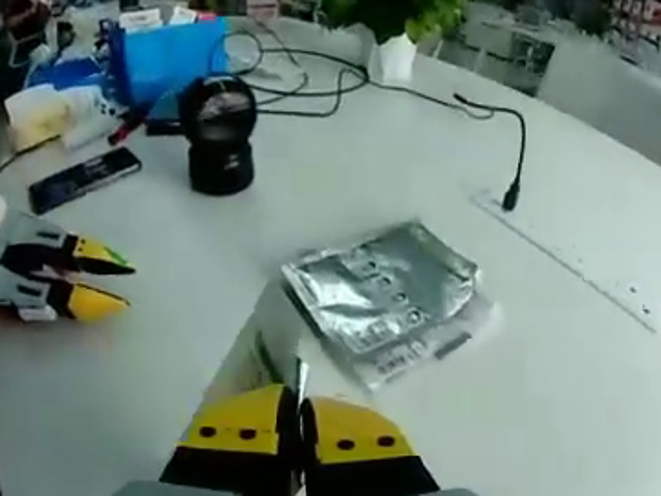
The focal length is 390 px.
Along the camera's viewing axis, point [495, 2] is 165.7 inches out.
Point [171, 66] lies at a distance from point [334, 238] of about 20.4 inches.
Out of point [171, 66] and point [586, 474], the one further from the camera is point [171, 66].
For point [334, 238] versus point [119, 136], closer to the camera is point [334, 238].
